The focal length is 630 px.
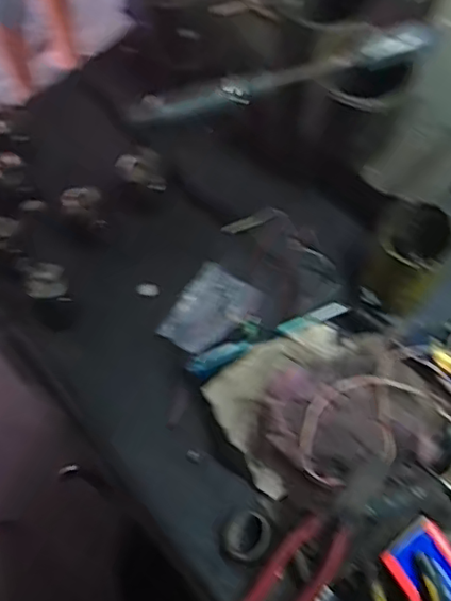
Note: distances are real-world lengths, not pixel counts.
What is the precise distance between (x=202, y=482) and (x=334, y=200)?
0.37 meters

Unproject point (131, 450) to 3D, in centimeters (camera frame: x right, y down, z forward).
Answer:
(-10.2, 16.3, 67.7)

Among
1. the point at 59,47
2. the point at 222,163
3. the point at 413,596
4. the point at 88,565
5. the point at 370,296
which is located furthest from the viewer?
the point at 59,47

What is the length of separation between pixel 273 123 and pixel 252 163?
53 mm

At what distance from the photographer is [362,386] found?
1.958 feet

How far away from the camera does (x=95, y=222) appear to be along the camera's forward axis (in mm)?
752

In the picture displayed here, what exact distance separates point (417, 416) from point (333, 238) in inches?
10.07

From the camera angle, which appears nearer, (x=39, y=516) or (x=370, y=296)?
(x=370, y=296)

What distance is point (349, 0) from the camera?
611mm

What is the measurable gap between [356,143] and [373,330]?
195 mm

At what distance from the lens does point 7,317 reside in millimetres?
720

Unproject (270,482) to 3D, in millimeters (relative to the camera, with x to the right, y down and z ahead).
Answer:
(46, 186, 633)

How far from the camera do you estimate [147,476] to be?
66.6 cm

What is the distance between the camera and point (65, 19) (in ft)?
5.26

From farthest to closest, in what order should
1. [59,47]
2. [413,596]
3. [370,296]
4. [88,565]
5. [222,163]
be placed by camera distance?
[59,47], [88,565], [222,163], [370,296], [413,596]

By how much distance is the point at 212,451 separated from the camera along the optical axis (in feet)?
2.13

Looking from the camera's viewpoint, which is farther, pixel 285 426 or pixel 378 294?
pixel 378 294

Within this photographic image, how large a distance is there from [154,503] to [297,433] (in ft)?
0.60

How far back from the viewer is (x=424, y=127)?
707 millimetres

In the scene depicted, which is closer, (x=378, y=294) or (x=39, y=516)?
(x=378, y=294)

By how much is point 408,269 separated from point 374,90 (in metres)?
0.17

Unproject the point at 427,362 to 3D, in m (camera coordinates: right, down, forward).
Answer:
(0.193, 0.059, 0.602)

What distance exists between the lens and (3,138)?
73.7 cm
